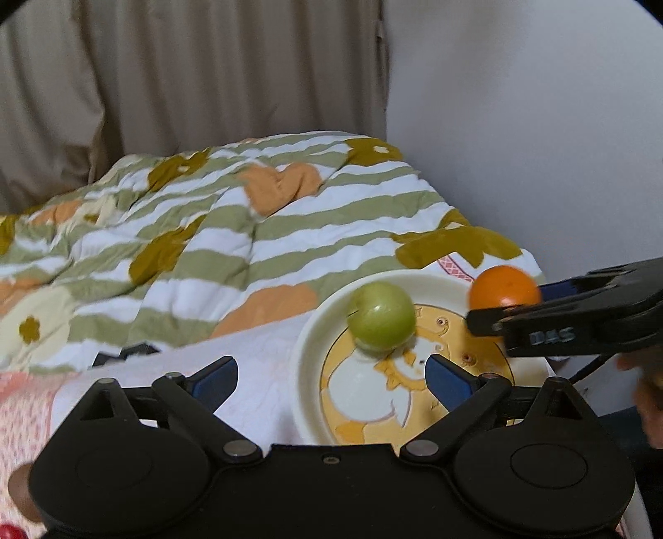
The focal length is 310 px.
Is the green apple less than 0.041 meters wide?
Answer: nope
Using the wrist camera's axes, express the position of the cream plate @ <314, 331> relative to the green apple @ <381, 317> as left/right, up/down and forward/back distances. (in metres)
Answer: left 0.049 meters, down 0.012 meters, forward 0.011 meters
